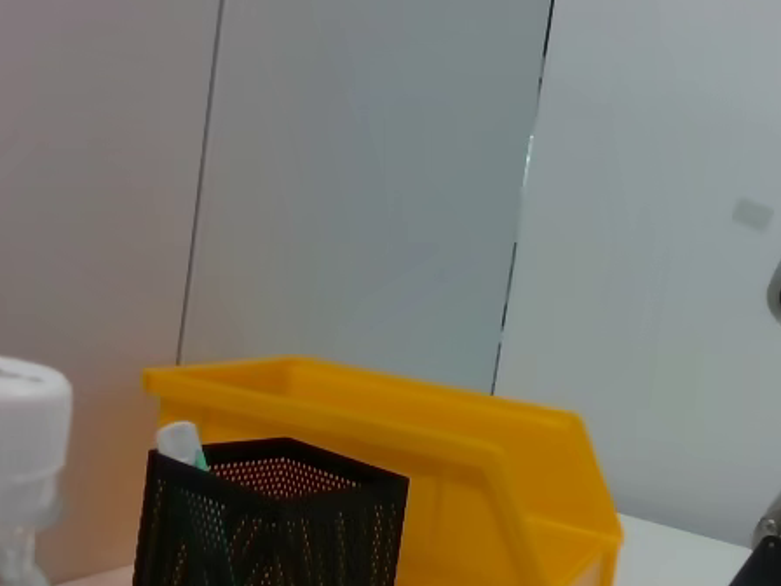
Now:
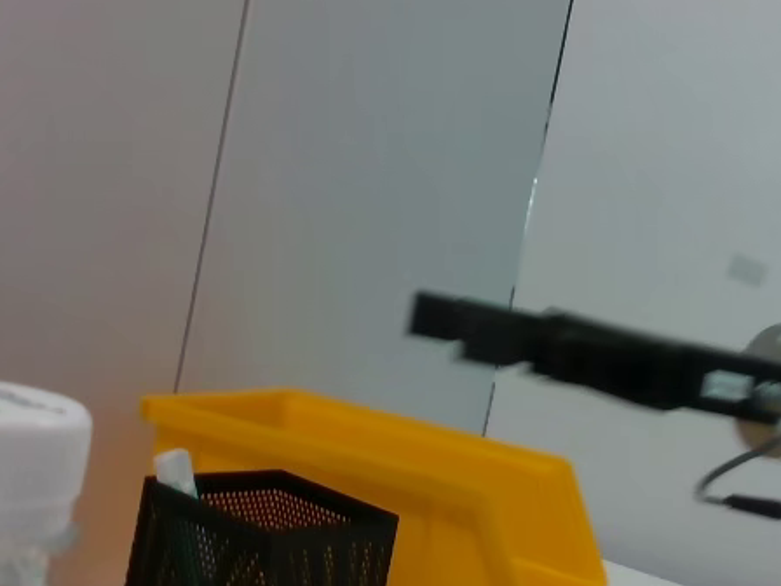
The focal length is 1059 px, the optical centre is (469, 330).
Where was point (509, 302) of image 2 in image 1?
[510, 257]
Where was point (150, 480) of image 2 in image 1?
[155, 454]
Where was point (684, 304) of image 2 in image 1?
[688, 252]
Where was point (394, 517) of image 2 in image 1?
[405, 479]
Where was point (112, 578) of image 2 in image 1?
[123, 554]
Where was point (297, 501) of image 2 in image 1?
[305, 468]
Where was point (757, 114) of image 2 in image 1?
[756, 53]
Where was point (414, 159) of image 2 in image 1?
[407, 117]
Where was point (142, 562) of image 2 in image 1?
[150, 537]
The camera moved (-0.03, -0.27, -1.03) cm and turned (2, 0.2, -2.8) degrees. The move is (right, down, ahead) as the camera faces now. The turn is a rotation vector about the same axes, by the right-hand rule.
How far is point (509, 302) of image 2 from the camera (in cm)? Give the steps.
Same point in image 1: (510, 257)
Lens distortion: small
With the camera's turn undone = (510, 257) rotated by (-2, -0.2, 2.8) degrees = (509, 296)
Shift in y = 296 − 302 = -6 px, too small to triangulate
Estimated depth ≈ 97.5 cm
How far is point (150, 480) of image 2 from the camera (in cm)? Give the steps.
Same point in image 1: (155, 454)
Lens distortion: small
With the camera's turn undone = (155, 454) rotated by (-2, -0.2, 2.8) degrees = (143, 476)
Shift in x = 143 − 150 = -7 px, too small to triangulate
Estimated depth ≈ 40.5 cm
